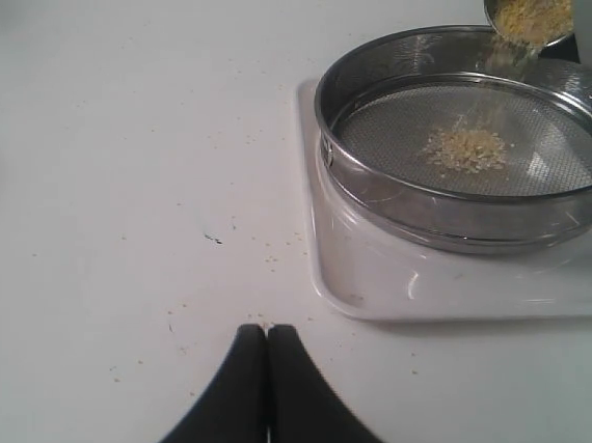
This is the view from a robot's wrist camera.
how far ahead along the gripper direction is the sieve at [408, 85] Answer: 342 mm or so.
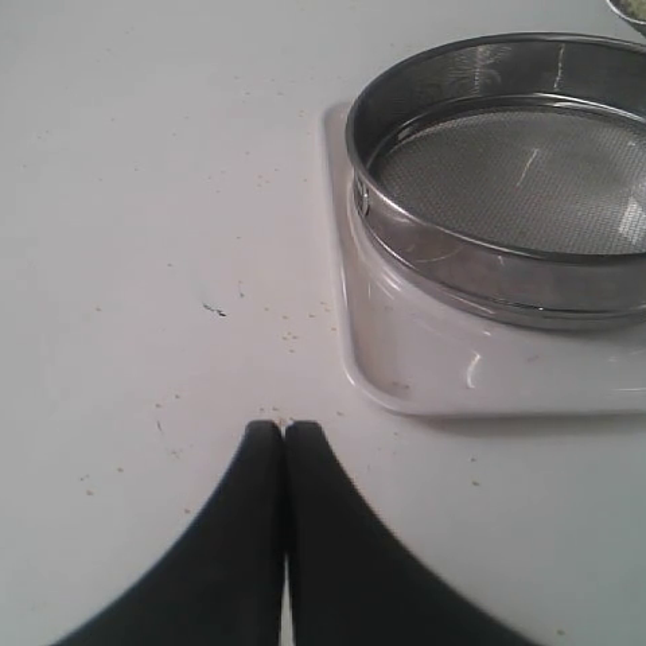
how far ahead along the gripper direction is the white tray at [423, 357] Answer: 169 mm or so.
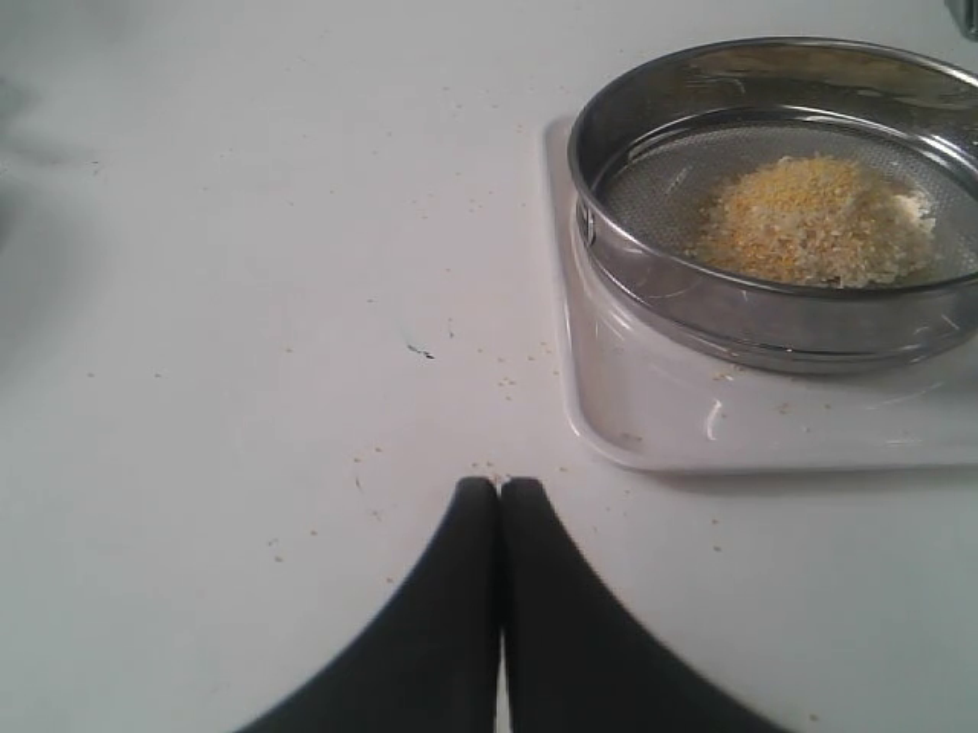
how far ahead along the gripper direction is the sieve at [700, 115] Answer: 341 mm or so.
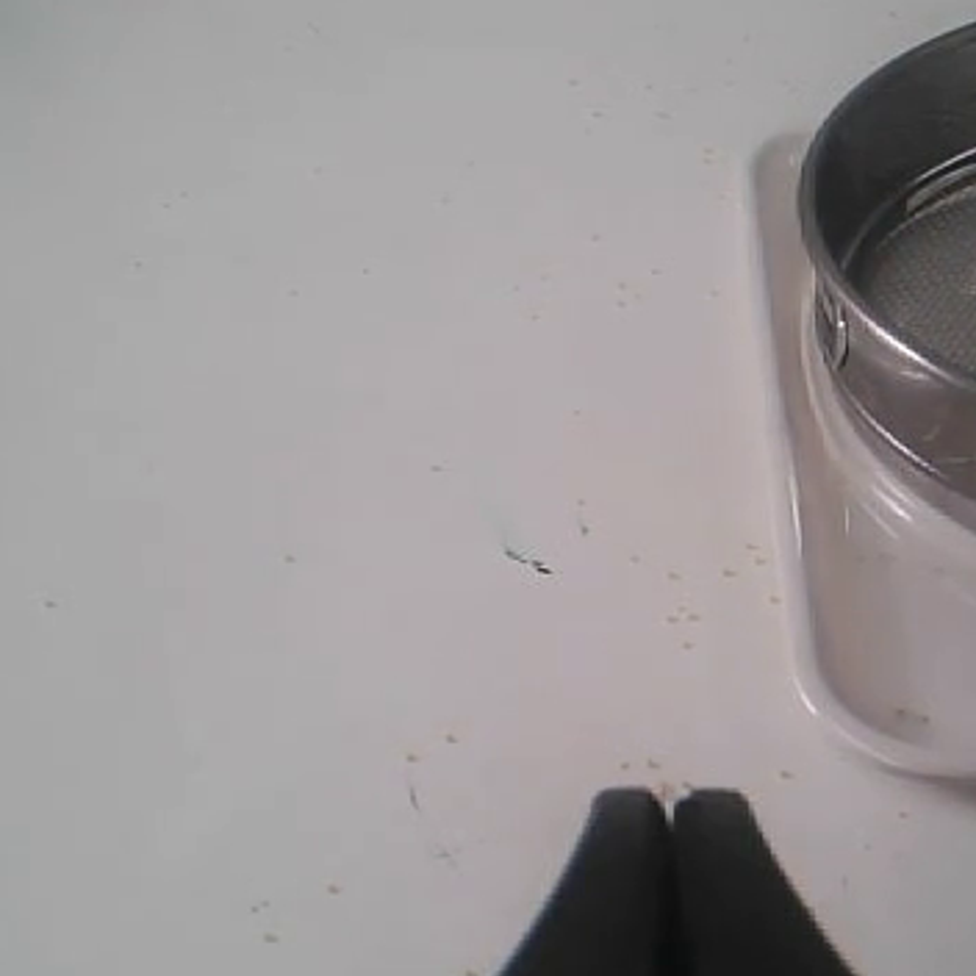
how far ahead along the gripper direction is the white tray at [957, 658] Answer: 169 mm or so.
